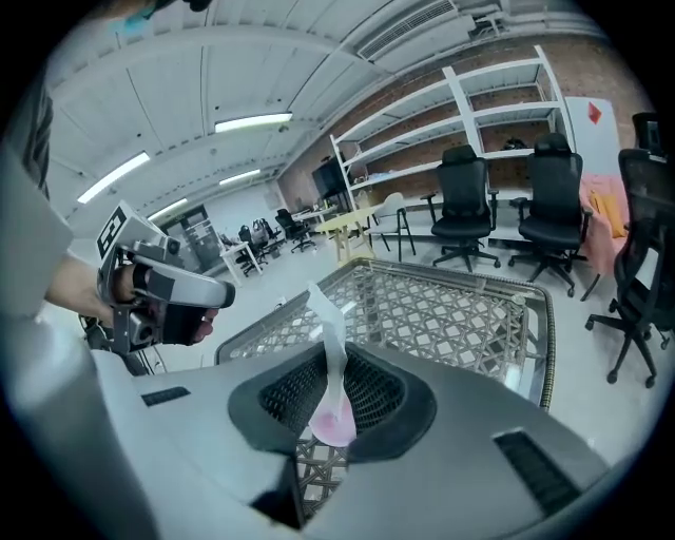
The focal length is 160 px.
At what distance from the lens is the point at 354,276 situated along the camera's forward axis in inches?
21.31

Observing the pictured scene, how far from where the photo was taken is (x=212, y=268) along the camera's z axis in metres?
4.893

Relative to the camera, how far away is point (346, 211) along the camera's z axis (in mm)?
3545

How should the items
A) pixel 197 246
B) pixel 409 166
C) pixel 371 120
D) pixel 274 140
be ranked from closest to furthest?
pixel 371 120 < pixel 409 166 < pixel 274 140 < pixel 197 246

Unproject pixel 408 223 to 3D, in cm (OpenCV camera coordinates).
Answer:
(118.1, -71.1, 246.0)

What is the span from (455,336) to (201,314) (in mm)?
374

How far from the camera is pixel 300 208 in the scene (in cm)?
539.7

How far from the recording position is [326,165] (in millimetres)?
2921

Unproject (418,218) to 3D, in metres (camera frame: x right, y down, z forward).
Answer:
(1.338, -0.781, 2.415)

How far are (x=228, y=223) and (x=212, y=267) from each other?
1.708 meters

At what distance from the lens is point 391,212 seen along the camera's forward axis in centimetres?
182.7

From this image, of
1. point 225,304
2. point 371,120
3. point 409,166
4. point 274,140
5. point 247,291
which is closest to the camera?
point 225,304

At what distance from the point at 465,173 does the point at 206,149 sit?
13.374 feet

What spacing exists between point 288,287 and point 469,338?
7.543ft

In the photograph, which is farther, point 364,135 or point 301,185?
point 301,185

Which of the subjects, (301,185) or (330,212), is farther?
(301,185)

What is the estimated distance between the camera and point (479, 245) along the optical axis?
56.07 inches

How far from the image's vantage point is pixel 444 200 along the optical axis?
136.9 cm

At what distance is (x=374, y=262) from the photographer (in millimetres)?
573

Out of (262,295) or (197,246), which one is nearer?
(262,295)

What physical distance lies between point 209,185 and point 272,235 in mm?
2533

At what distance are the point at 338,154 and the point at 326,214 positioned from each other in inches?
78.26

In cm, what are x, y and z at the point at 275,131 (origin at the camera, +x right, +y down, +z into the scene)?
(-119.9, -262.7, 244.1)
